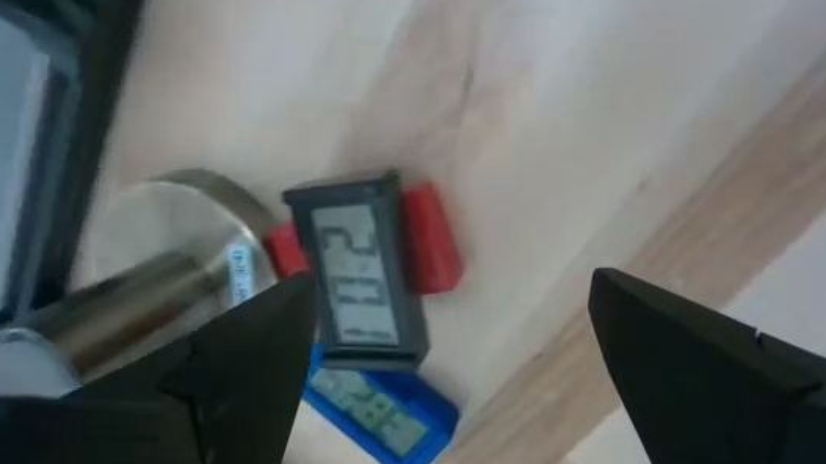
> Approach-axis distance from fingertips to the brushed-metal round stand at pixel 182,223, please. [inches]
3.6 inches forward.
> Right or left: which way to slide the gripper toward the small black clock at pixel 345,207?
Left, no doubt.
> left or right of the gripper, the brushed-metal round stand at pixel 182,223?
I'm going with left.
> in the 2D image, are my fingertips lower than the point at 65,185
Yes.
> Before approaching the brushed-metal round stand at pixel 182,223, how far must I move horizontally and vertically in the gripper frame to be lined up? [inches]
Shift 4.1 inches left and 0.8 inches down.
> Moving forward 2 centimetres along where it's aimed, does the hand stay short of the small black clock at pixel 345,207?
yes
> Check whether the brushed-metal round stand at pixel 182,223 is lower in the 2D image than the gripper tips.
No.
